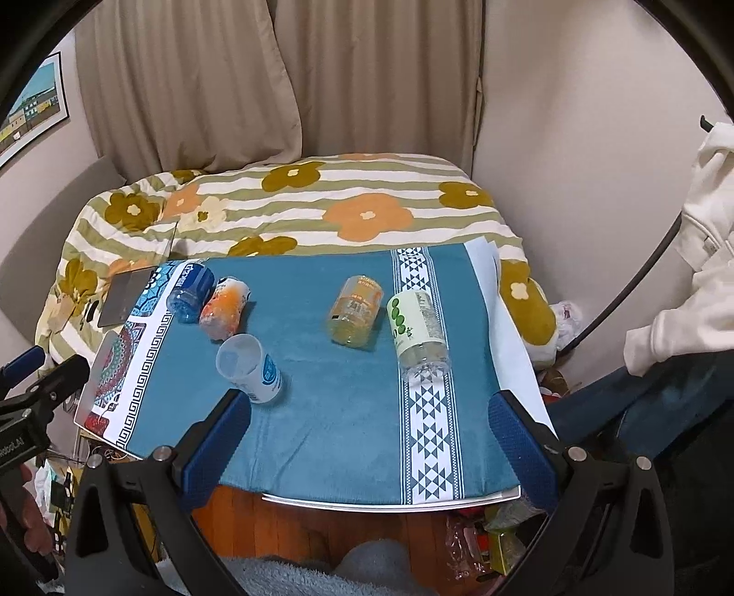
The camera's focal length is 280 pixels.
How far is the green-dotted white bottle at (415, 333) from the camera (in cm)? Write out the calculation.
True size ≈ 5.9 cm
Opposite edges: (393, 339), (441, 328)
Size in the image = √((441 − 393)² + (339 − 328)²) = 49 px
Distance from the camera = focal length × true size ÷ size in the image = 280 × 5.9 ÷ 49 = 33.7 cm
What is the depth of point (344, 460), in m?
0.285
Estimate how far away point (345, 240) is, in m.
0.812
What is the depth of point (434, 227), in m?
0.826
